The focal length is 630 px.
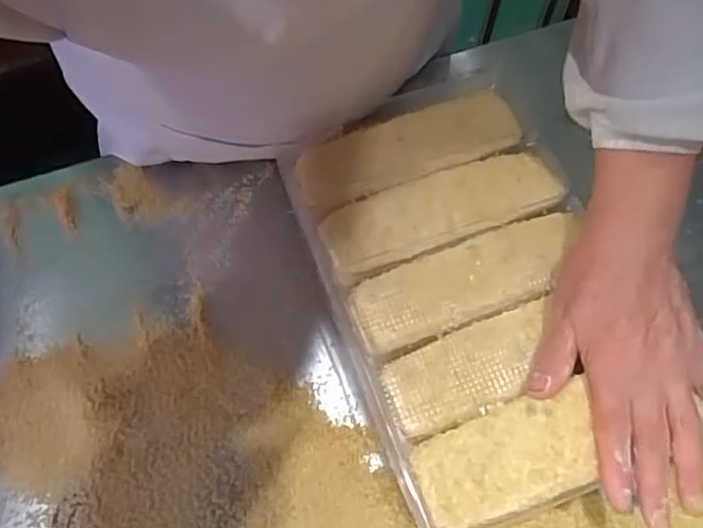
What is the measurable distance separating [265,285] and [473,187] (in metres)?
0.207

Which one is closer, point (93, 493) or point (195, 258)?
point (93, 493)

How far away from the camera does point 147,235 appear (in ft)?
1.960

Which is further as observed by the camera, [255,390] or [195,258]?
[195,258]

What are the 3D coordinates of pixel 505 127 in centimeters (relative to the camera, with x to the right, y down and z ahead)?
(12.6, -11.3, 52.4)

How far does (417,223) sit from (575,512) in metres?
0.247

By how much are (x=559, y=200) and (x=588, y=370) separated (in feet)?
0.465

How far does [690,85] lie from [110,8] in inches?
12.78

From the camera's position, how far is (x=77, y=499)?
1.641 ft

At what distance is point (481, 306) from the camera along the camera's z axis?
1.501 ft

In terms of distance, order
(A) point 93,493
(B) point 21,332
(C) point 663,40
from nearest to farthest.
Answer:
1. (C) point 663,40
2. (A) point 93,493
3. (B) point 21,332

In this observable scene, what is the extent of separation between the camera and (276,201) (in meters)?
0.610

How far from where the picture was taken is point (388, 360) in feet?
1.458

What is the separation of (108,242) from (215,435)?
216mm

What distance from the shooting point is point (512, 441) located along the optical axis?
1.333 feet

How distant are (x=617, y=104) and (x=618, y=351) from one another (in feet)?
0.515

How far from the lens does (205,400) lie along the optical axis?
1.734 feet

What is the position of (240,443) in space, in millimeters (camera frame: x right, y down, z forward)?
(-92, 147, 517)

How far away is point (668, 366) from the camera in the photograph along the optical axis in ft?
1.335

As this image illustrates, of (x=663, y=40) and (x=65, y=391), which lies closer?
(x=663, y=40)

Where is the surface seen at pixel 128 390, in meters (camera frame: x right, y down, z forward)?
(-0.192, 0.108, 0.533)

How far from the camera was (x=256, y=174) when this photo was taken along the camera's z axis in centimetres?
62.1

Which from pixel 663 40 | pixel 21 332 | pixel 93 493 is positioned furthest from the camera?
pixel 21 332
